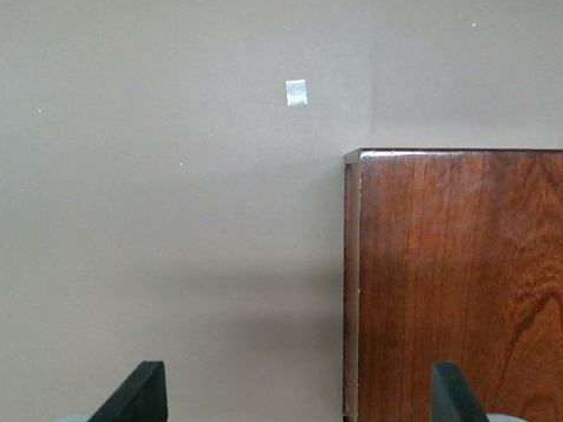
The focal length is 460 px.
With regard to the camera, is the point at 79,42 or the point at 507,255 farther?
the point at 79,42

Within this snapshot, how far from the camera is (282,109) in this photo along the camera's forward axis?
1.837 feet

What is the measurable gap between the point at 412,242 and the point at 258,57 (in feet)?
1.054

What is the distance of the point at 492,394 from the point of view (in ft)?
1.183

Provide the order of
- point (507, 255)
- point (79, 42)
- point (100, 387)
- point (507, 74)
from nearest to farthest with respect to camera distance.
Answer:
point (507, 255)
point (507, 74)
point (79, 42)
point (100, 387)

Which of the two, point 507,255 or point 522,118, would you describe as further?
point 522,118

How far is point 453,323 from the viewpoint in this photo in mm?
357

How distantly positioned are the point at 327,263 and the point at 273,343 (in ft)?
0.412

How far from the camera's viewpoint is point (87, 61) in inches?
22.53

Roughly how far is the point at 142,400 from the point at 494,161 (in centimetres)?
30.9

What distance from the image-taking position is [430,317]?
0.358 meters

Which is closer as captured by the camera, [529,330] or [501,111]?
[529,330]

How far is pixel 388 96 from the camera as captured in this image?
21.62 inches

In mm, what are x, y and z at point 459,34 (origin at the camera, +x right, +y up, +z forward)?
(216, 215, 536)

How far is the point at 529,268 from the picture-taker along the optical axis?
1.145 feet

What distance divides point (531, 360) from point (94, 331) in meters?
0.513

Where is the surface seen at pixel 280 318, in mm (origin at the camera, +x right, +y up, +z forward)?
(-1, -139, 584)

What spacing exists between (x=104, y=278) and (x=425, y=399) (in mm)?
421

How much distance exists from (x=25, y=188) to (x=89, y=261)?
0.121 m

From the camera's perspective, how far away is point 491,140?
545 mm

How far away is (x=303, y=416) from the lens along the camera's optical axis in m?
0.594

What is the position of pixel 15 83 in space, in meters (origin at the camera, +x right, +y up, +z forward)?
(-0.326, 0.157, 0.582)

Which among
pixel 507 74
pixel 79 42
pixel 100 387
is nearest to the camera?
pixel 507 74
